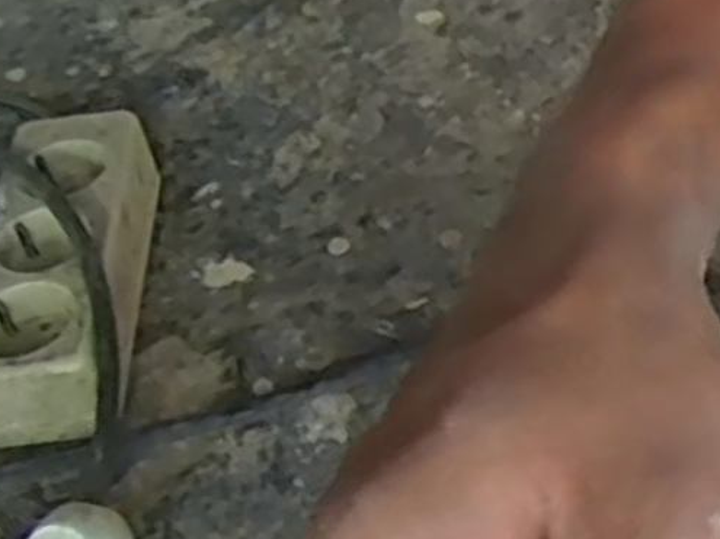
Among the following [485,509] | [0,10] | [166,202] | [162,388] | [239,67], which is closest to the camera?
[485,509]

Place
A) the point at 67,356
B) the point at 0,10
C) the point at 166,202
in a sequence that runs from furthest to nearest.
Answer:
the point at 0,10, the point at 166,202, the point at 67,356

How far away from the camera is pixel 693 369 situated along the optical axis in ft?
0.622

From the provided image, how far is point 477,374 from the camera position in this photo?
0.628 ft

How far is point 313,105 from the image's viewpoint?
0.566 metres

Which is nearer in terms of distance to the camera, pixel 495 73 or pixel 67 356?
pixel 67 356

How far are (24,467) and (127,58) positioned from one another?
262 millimetres

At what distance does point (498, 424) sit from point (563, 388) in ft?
0.042

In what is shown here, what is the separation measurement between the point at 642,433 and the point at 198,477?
261 millimetres

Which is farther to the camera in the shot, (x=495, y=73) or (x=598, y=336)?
(x=495, y=73)

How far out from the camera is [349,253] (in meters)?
0.484

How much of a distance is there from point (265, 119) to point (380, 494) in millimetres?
397

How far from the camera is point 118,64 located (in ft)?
1.976

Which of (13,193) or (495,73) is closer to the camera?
(13,193)

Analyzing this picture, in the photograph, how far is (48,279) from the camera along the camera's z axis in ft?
1.424

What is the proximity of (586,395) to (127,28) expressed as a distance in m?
0.493

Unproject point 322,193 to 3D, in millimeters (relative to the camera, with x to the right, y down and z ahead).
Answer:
(-17, -34, 519)

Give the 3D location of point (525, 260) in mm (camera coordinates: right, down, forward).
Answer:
(31, -2, 208)

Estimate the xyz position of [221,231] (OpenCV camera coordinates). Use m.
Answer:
(-0.061, -0.017, 0.509)

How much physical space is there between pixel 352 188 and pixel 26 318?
15.7 cm

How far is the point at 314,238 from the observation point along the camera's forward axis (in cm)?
49.6

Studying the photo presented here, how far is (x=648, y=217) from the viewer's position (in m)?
0.209

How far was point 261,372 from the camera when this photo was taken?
17.32 inches
